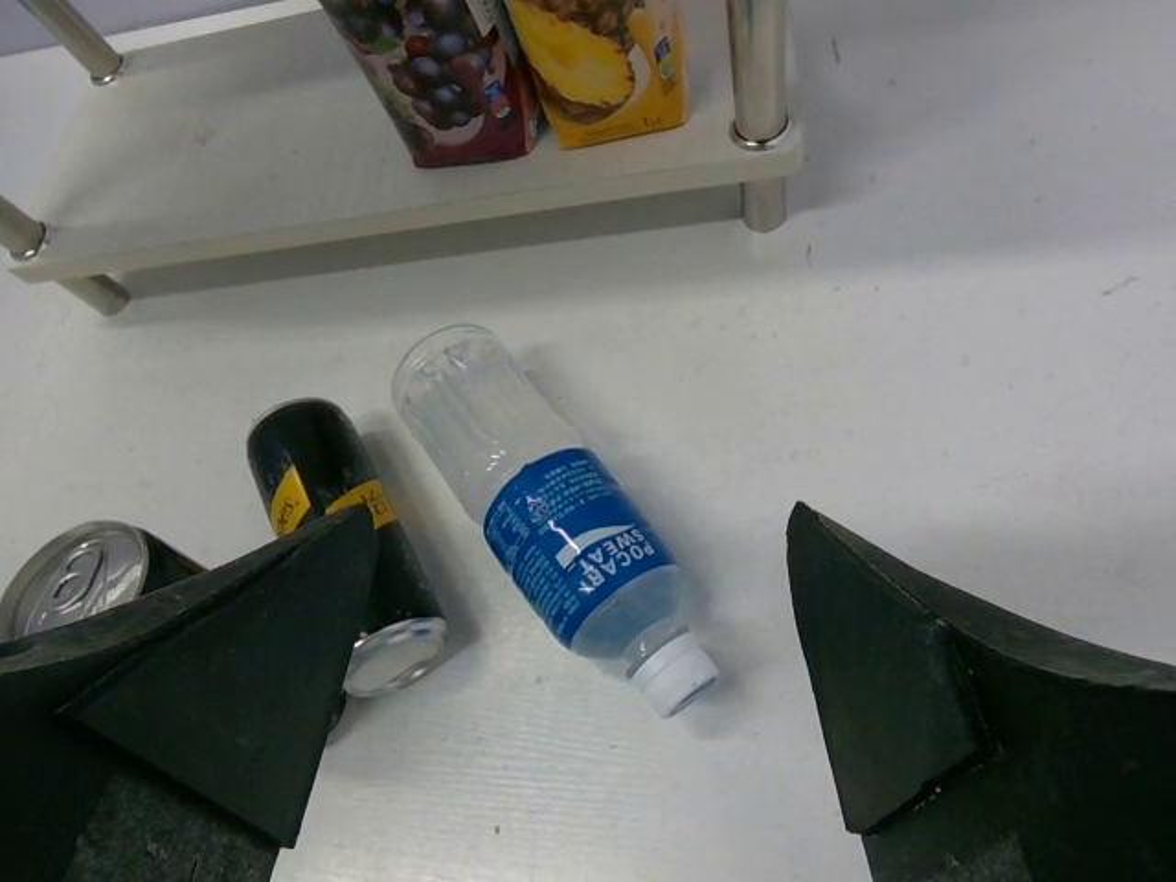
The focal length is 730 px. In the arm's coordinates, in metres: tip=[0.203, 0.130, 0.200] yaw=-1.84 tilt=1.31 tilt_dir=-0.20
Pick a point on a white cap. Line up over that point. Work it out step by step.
White cap: pixel (680, 671)
Spot straight below the gripper: (686, 641)
Offset right in the image: about -0.003 m
Offset up in the image: about -0.012 m
Image right, in the arm's axes = (cos(yaw), sin(yaw)) = (cos(-1.84), sin(-1.84)) = (-0.266, -0.964)
Image up, in the arm's axes = (-sin(yaw), cos(yaw)) = (0.964, -0.266)
Move = offset right * image right + offset up * image up = -0.003 * (-0.266, -0.964) + (-0.012) * (0.964, -0.266) = (-0.011, 0.006) m
Goal = tip + move = (0.203, 0.130) + (-0.011, 0.006) = (0.192, 0.136) m
Length of the move = sqrt((-0.011)^2 + 0.006^2) = 0.013 m
Lined up already (within 0.02 m)? 0.013 < 0.02, so yes
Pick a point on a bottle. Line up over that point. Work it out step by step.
Bottle: pixel (590, 565)
Spot straight below the gripper: (686, 641)
Offset right in the image: about -0.034 m
Offset up in the image: about 0.027 m
Image right, in the arm's axes = (cos(yaw), sin(yaw)) = (cos(-1.84), sin(-1.84)) = (-0.266, -0.964)
Image up, in the arm's axes = (-sin(yaw), cos(yaw)) = (0.964, -0.266)
Move = offset right * image right + offset up * image up = -0.034 * (-0.266, -0.964) + 0.027 * (0.964, -0.266) = (0.035, 0.026) m
Goal = tip + move = (0.203, 0.130) + (0.035, 0.026) = (0.238, 0.156) m
Length of the move = sqrt(0.035^2 + 0.026^2) = 0.044 m
Lined up already (within 0.02 m)? 0.044 >= 0.02, so no
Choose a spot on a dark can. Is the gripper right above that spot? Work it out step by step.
Dark can: pixel (313, 467)
Spot straight below the gripper: (686, 641)
Offset right in the image: about -0.176 m
Offset up in the image: about 0.084 m
Image right, in the arm's axes = (cos(yaw), sin(yaw)) = (cos(-1.84), sin(-1.84)) = (-0.266, -0.964)
Image up, in the arm's axes = (-sin(yaw), cos(yaw)) = (0.964, -0.266)
Move = offset right * image right + offset up * image up = -0.176 * (-0.266, -0.964) + 0.084 * (0.964, -0.266) = (0.128, 0.147) m
Goal = tip + move = (0.203, 0.130) + (0.128, 0.147) = (0.331, 0.277) m
Length of the move = sqrt(0.128^2 + 0.147^2) = 0.195 m
Lined up (within 0.02 m)? 0.195 >= 0.02, so no
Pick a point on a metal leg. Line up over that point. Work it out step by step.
Metal leg: pixel (757, 136)
Spot straight below the gripper: (686, 641)
Offset right in the image: about 0.048 m
Offset up in the image: about 0.235 m
Image right, in the arm's axes = (cos(yaw), sin(yaw)) = (cos(-1.84), sin(-1.84)) = (-0.266, -0.964)
Image up, in the arm's axes = (-sin(yaw), cos(yaw)) = (0.964, -0.266)
Move = offset right * image right + offset up * image up = 0.048 * (-0.266, -0.964) + 0.235 * (0.964, -0.266) = (0.214, -0.109) m
Goal = tip + move = (0.203, 0.130) + (0.214, -0.109) = (0.417, 0.021) m
Length of the move = sqrt(0.214^2 + (-0.109)^2) = 0.240 m
Lined up already (within 0.02 m)? 0.240 >= 0.02, so no
